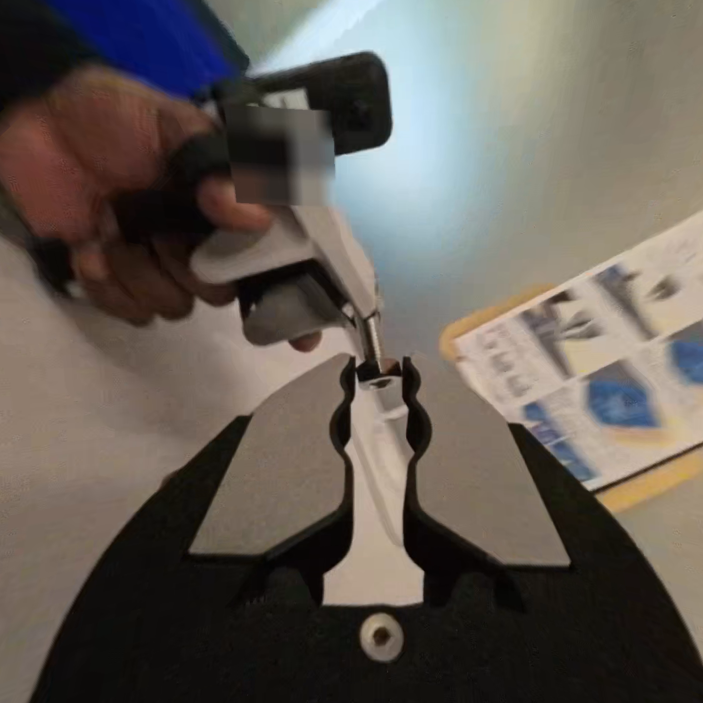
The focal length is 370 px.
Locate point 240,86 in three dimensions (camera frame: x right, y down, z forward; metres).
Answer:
(-0.055, -0.133, 0.203)

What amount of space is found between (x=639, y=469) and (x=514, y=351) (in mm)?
215

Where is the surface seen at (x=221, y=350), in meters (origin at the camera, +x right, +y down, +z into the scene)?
(-0.099, 0.001, 0.292)

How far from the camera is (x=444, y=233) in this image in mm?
732

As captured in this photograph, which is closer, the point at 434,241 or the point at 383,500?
the point at 383,500

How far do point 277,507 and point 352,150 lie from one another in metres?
0.228

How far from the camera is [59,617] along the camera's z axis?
0.377ft

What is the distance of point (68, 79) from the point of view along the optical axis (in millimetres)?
170

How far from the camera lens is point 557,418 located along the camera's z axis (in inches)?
18.40

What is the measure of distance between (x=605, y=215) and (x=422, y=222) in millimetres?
325

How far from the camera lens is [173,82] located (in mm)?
276

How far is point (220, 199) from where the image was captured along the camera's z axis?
14.3cm

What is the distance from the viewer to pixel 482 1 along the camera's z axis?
90.4 centimetres

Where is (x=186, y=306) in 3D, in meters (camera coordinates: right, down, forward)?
(-0.082, -0.021, 0.194)

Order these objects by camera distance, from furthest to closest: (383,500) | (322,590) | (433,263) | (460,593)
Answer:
(433,263), (383,500), (322,590), (460,593)

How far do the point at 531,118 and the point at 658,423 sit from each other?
0.623m

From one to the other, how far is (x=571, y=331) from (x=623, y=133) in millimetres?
397

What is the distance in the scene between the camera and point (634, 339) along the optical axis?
486mm

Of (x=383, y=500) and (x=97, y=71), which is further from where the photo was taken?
(x=383, y=500)

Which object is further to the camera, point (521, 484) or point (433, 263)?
point (433, 263)

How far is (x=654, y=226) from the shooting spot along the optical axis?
561mm

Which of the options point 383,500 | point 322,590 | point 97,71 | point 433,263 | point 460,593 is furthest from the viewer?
point 433,263

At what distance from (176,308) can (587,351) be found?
20.59 inches
